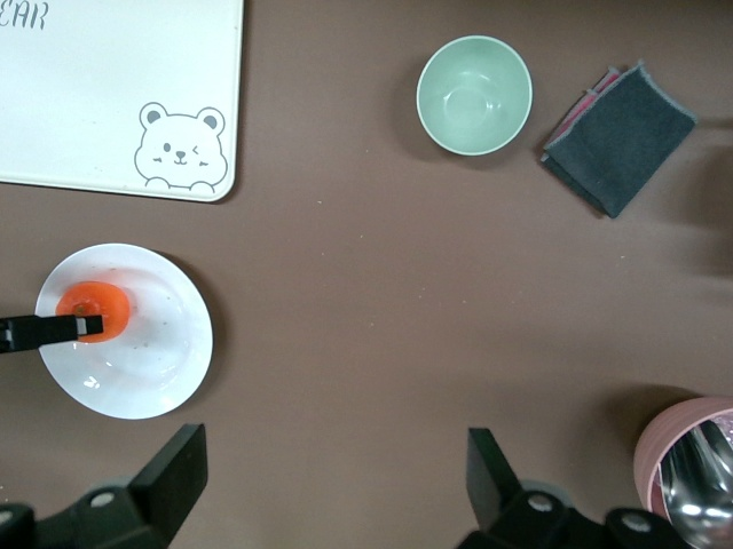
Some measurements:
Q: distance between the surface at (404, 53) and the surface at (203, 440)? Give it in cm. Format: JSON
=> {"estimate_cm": 48.6}
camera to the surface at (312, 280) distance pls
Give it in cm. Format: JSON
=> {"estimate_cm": 55.7}
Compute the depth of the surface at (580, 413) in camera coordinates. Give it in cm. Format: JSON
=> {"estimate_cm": 56.6}
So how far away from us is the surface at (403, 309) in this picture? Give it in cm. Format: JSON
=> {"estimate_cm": 55.7}
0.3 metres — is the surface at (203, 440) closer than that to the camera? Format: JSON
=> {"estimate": true}
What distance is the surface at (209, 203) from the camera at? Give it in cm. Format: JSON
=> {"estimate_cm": 54.8}
